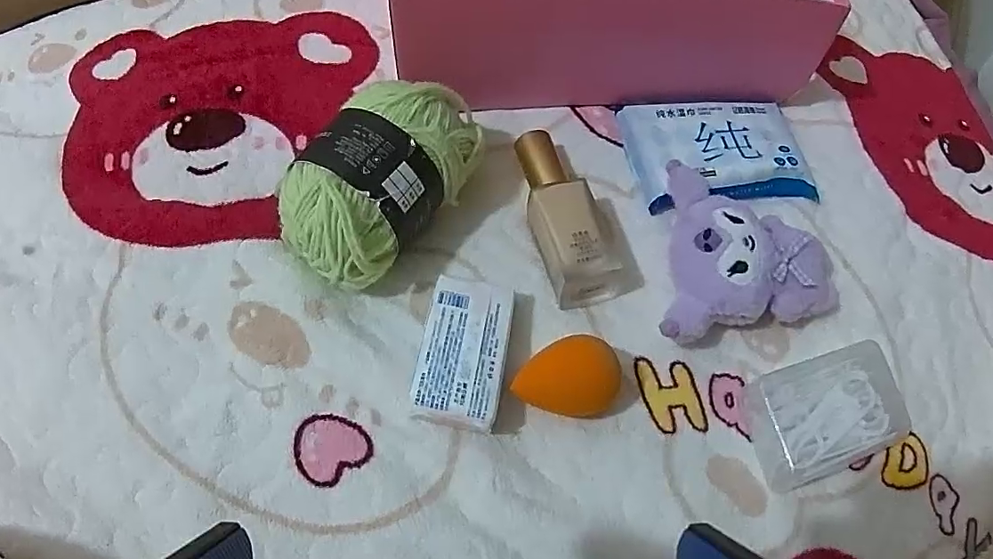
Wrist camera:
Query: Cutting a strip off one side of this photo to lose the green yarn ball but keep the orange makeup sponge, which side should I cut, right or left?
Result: Left.
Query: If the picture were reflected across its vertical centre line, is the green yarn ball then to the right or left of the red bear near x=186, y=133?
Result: Left.
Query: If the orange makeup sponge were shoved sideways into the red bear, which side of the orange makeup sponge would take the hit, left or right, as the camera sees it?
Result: Left.
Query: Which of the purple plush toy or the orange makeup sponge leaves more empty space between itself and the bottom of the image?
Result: The purple plush toy.
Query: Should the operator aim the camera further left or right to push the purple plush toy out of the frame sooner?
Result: Left.
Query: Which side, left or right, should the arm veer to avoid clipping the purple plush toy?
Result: Left.
